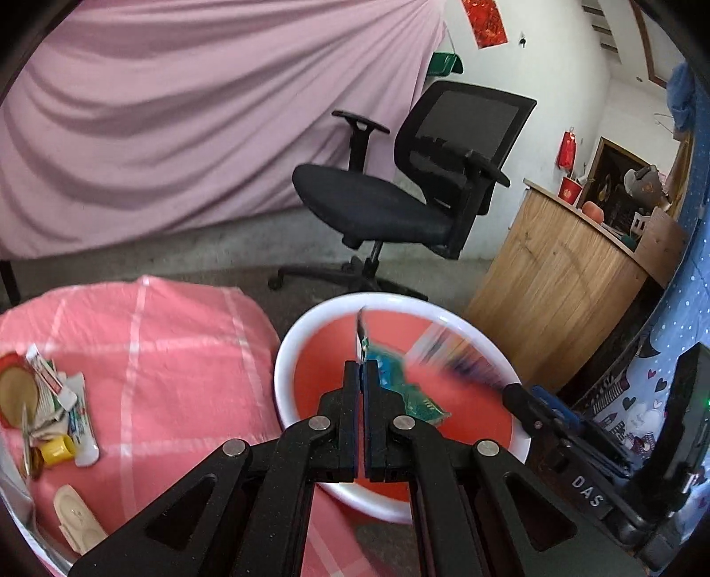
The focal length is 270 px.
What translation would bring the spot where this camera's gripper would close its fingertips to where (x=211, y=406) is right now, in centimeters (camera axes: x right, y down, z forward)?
(-10.0, 3.9, 2.9)

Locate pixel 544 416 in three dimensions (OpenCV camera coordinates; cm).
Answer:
(11.1, 6.8, 12.1)

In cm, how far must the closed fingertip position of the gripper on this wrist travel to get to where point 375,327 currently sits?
22.3

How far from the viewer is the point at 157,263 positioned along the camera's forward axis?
881mm

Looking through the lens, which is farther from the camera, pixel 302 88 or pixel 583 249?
pixel 302 88

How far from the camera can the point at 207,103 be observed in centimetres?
58.6

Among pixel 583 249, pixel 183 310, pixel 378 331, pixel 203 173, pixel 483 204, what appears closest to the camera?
pixel 183 310

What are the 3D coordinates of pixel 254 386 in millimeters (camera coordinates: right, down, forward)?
(-78, 67, 193)

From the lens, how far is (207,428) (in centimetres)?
14.4

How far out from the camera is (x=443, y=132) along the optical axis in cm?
75.5

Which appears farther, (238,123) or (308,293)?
(308,293)

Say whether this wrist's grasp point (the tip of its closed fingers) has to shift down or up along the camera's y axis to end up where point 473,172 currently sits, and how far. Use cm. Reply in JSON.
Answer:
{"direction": "up", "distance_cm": 30.8}

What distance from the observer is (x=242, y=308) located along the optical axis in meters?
0.282

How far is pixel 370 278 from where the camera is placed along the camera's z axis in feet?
3.073

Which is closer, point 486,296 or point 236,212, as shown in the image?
point 486,296

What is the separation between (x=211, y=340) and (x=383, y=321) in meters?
0.216

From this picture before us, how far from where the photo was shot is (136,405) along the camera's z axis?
0.133 meters

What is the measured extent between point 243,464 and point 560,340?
0.754 m

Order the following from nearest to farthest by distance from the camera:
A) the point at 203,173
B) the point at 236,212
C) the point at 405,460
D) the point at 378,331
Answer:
the point at 405,460
the point at 378,331
the point at 203,173
the point at 236,212

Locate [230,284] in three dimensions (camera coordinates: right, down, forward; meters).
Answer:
(-0.505, -0.062, 1.013)

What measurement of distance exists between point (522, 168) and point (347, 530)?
226.4 centimetres

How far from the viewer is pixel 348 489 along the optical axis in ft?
0.502

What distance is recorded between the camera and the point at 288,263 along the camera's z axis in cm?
122.1

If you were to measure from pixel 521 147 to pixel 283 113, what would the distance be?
1664 mm

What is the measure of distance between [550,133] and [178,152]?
2496 millimetres

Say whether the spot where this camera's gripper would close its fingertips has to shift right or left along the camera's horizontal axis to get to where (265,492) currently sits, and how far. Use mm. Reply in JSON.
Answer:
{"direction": "left", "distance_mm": 20}

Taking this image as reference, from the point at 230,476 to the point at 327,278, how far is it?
1.000 metres
